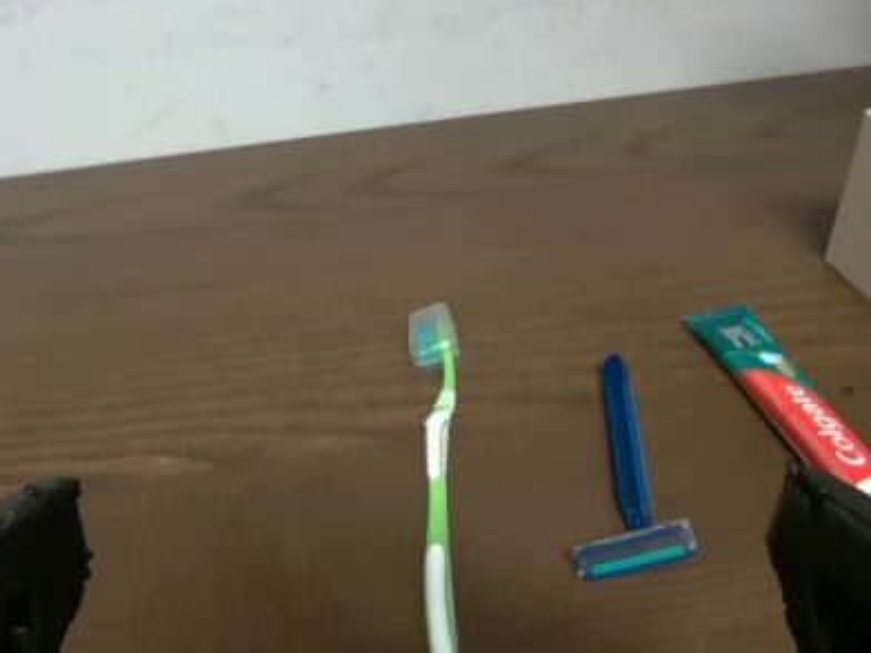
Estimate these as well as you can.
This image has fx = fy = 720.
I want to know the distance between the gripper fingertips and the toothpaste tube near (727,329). Something like 29.8 centimeters.
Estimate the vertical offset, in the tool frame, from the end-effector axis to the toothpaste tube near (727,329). In gripper coordinates, the vertical correction needed to align with the toothpaste tube near (727,329) is 11.5 centimeters down.
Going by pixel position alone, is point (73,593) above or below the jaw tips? Point (73,593) appears below the jaw tips in the camera image.
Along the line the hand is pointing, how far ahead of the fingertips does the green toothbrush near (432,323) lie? Looks like 24.9 centimeters.
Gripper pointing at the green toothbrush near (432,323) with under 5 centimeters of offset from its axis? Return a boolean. false
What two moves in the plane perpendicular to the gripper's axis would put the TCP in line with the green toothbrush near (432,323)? Move the gripper 0.9 centimeters right and 12.4 centimeters down.
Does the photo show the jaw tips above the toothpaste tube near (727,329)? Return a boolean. False.
